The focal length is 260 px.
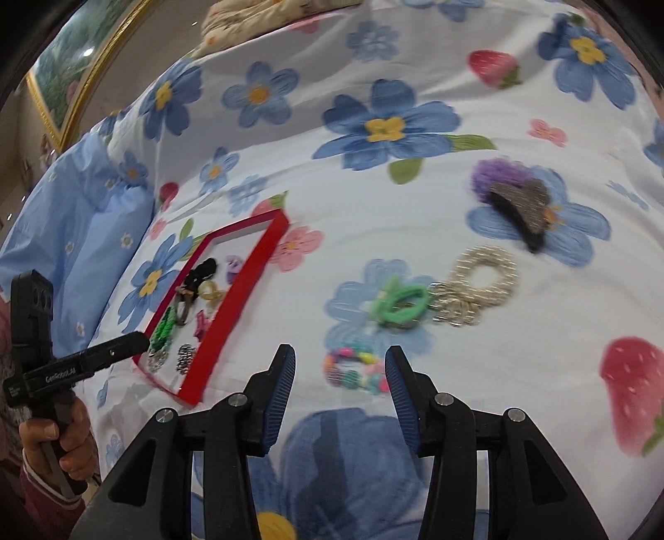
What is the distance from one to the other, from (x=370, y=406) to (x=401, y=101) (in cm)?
52.9

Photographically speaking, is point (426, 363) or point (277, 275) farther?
point (277, 275)

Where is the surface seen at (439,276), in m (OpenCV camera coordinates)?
(0.091, -0.007, 0.216)

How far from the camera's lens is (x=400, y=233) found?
0.265m

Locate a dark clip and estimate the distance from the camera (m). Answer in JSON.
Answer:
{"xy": [519, 204], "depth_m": 0.194}

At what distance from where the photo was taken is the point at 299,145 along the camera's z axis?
0.489 meters

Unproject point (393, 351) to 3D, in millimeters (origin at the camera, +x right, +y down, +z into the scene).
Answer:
(26, 31, 114)

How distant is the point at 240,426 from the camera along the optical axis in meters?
0.068

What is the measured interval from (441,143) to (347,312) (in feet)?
1.051

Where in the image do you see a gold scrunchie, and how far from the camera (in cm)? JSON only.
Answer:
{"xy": [484, 274], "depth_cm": 19.6}

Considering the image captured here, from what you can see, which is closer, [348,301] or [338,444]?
[338,444]

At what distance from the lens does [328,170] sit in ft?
1.333

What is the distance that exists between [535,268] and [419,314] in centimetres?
11.7

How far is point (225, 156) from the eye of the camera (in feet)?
1.811

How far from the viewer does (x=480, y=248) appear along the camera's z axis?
0.672 ft

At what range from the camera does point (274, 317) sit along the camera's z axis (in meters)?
0.266

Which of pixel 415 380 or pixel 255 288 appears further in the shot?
pixel 255 288

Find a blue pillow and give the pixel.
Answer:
(79, 233)

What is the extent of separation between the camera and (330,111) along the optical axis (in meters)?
0.450

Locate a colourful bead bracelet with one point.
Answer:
(357,370)

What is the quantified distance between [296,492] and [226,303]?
0.684 ft

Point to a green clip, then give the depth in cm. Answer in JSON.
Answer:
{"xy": [399, 305], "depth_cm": 20.6}
